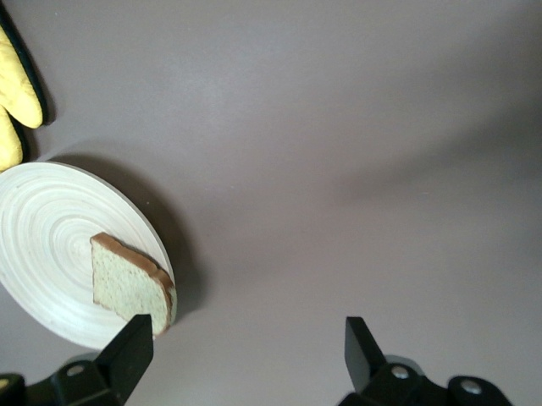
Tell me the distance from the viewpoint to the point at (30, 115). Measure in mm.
388 mm or so.
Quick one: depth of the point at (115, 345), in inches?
Around 4.8 in.
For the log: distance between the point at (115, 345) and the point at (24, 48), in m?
About 0.415 m.
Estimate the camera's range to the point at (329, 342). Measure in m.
The point at (329, 342) sits about 0.443 m away.
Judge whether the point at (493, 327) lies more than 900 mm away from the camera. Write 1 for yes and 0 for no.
0
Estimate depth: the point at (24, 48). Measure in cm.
It's 37.6 cm away.
